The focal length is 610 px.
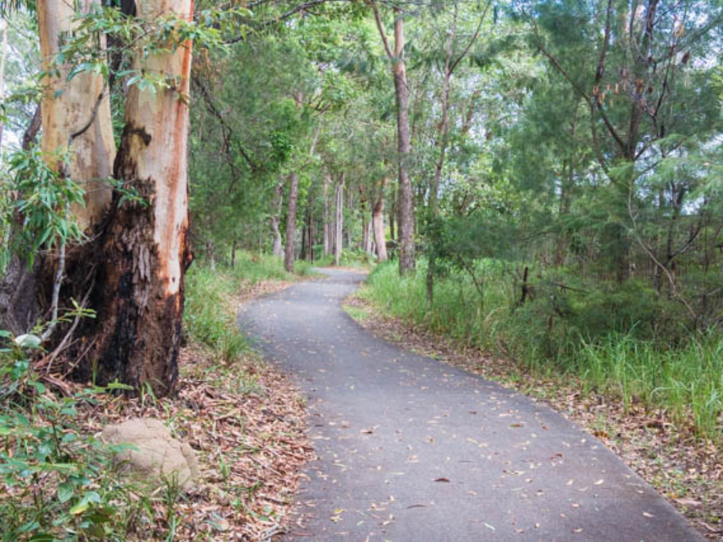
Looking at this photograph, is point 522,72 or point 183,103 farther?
point 522,72

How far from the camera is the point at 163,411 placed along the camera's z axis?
5183 mm

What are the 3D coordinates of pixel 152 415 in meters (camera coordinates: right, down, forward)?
(-1.70, 1.18, 5.00)

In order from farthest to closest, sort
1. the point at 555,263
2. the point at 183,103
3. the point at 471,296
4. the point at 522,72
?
the point at 522,72 → the point at 471,296 → the point at 555,263 → the point at 183,103

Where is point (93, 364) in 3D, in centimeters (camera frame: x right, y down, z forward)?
(-222, 77, 510)

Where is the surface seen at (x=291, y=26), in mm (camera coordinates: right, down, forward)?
(-1940, -6829, 16980)

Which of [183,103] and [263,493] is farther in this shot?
[183,103]

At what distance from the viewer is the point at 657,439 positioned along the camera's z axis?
5.93 m

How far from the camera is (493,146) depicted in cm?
1602

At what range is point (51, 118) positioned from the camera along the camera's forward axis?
522 cm

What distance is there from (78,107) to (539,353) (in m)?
6.76

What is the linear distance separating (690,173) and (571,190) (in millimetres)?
3164

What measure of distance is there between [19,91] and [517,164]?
7.72 metres

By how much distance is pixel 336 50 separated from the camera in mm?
19591

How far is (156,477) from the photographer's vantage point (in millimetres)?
3777

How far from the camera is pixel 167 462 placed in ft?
12.8

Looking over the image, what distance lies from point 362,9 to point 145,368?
8.24m

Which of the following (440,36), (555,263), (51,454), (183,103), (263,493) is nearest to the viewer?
(51,454)

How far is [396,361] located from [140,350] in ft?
16.1

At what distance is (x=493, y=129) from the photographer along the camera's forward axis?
42.7ft

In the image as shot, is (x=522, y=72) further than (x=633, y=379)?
Yes

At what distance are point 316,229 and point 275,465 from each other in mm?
47667

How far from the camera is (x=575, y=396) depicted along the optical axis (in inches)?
294
